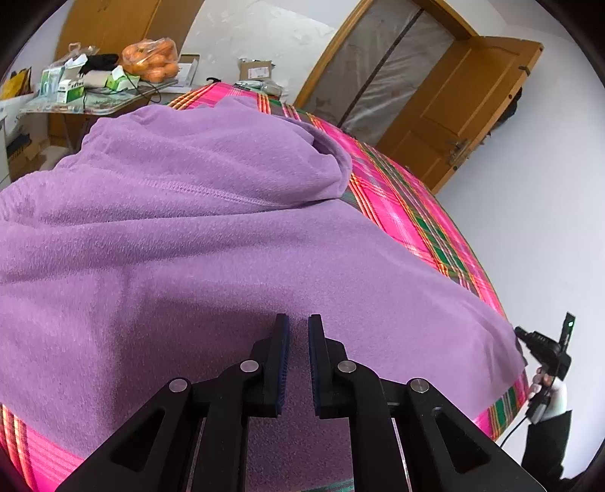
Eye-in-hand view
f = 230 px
Please report the distance between the lens and the pink plaid cover near column 408, row 211. -> 0.386 meters.
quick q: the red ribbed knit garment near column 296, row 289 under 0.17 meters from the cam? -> Not visible.
How big is the depth gap between the wooden door near column 465, row 101 and the point at column 139, row 391? -> 0.800 meters.
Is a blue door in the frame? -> No.
What is the distance between the purple fleece garment near column 226, row 246 and the point at column 423, row 203, measured point to point? -> 0.517 meters.
